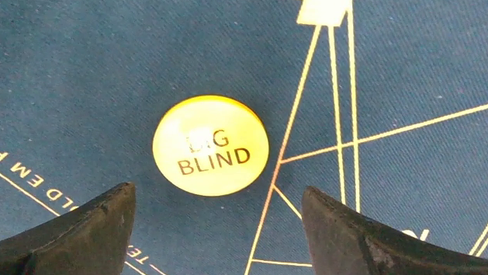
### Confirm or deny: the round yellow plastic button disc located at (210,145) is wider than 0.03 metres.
yes

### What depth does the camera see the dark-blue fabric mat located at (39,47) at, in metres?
about 0.126 metres

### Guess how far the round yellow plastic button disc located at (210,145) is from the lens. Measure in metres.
about 0.146 metres

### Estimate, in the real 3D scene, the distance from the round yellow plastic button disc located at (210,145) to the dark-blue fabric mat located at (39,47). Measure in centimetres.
about 7.7 centimetres

